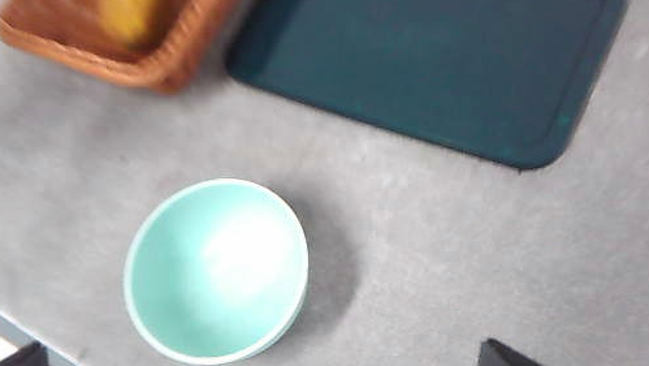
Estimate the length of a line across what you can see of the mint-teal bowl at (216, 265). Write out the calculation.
Physical span ≈ 11.9 cm
Opposite edges: (215, 180), (215, 362)
Span in the image = 362 - 180 = 182 px
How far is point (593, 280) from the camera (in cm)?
35.0
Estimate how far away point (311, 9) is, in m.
0.484
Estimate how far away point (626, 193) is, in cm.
36.4
